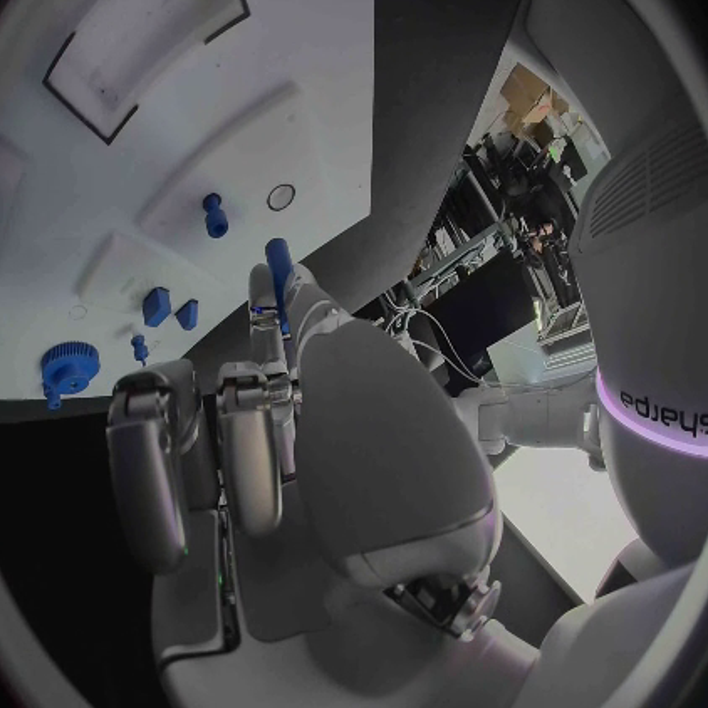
In this image, the depth of the spot at (x=348, y=274) is roughly 15.1 inches.
The segment joining the spot at (x=366, y=94) and the spot at (x=348, y=274) has a length of 10.8 inches.
Seen from the camera, the spot at (x=484, y=156) lies at a depth of 73.0 inches.
Relative to the camera, the spot at (x=529, y=398) sits at a depth of 14.3 inches.
Taking depth into account, the spot at (x=192, y=177) and the spot at (x=437, y=234) are 70.0 inches apart.
Seen from the camera, of the spot at (x=366, y=94) and the spot at (x=437, y=234) the further one is the spot at (x=437, y=234).
The camera is separated from the spot at (x=192, y=177) by 3.5 inches.
Going straight from the spot at (x=529, y=398) to the spot at (x=304, y=130) covers 19.2 inches.
